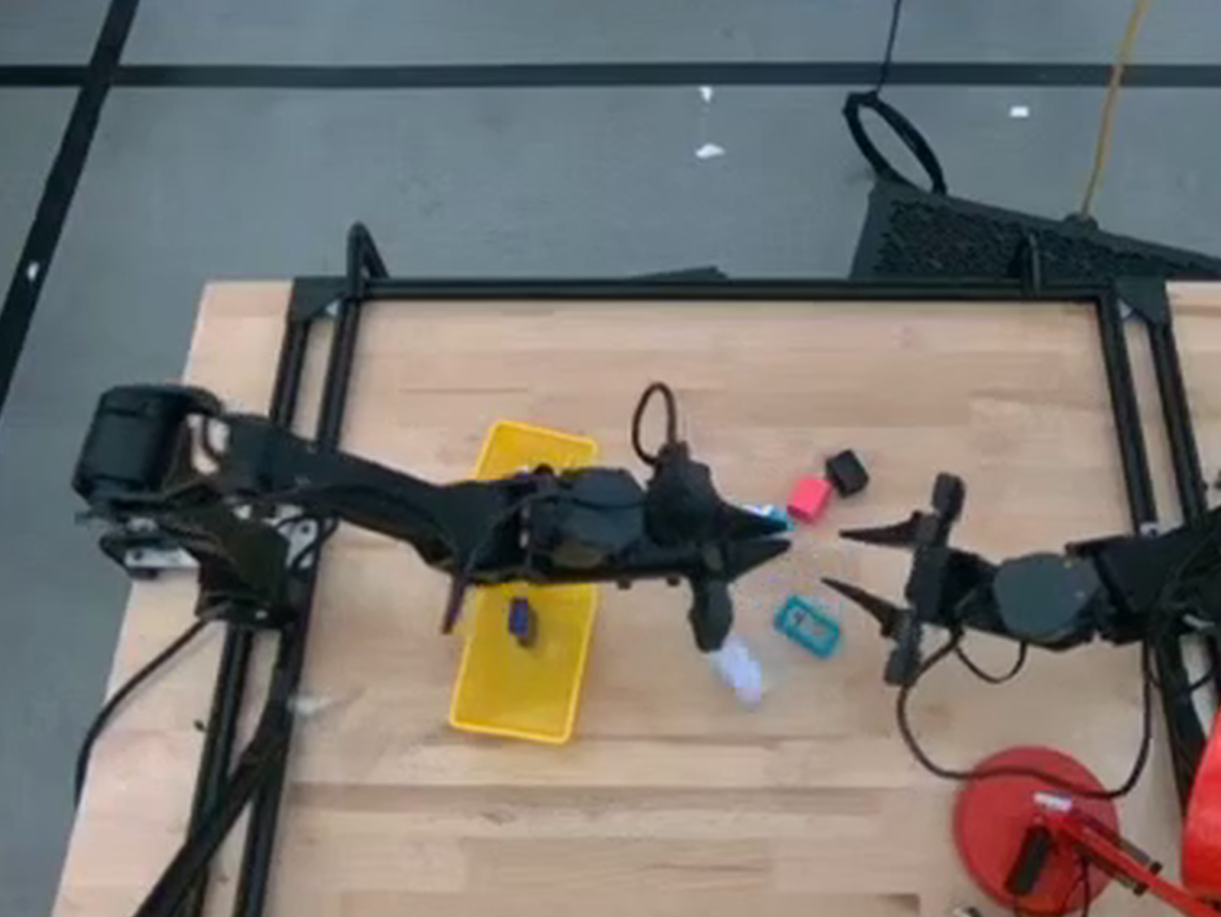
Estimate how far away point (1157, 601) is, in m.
0.79
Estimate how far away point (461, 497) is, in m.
0.77
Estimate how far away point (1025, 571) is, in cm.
75.7
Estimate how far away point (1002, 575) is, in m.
0.84
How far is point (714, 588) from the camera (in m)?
0.79
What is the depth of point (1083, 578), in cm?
74.9
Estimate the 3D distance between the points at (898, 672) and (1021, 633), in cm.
10.3
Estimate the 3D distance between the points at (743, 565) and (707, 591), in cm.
7.7
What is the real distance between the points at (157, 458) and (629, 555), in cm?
33.7
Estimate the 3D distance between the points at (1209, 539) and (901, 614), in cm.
24.2
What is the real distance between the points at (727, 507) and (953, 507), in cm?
18.8
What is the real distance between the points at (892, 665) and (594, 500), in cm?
28.5
